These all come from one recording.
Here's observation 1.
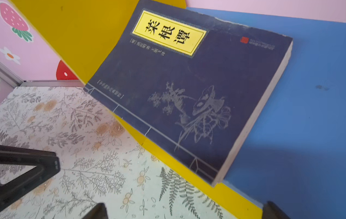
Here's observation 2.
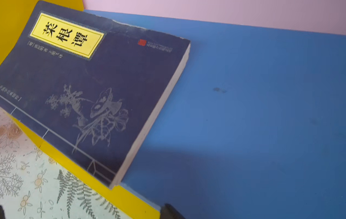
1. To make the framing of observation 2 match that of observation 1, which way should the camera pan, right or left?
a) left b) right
a)
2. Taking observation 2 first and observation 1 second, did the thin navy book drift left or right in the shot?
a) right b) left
a)
